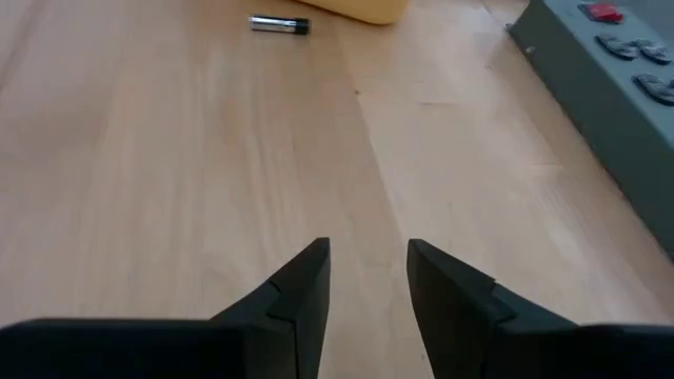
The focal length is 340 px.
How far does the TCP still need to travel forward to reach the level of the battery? 17.6 centimeters along the approach axis.
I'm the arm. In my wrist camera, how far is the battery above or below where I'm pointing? I'd say 8.1 centimeters up.
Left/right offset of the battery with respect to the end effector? Should be 4.4 centimeters to the left.
